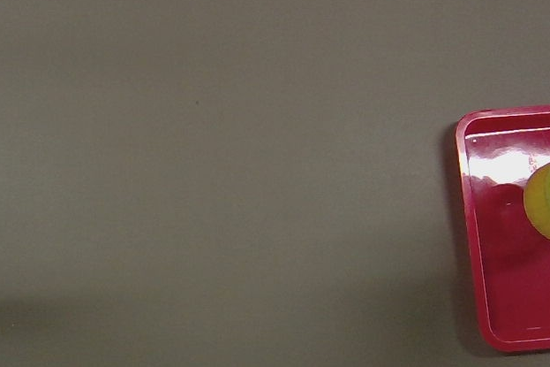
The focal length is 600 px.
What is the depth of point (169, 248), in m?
0.852
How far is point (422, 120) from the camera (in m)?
0.876
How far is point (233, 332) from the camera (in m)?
0.842
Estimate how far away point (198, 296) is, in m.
0.847
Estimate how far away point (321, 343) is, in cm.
84.1
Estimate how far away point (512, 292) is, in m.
0.843
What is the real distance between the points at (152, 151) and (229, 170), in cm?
11.4
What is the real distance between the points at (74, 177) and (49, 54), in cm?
18.7
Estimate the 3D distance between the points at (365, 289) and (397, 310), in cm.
5.2
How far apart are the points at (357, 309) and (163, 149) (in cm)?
35.5
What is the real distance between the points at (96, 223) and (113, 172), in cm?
7.9
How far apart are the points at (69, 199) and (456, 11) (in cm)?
62.9
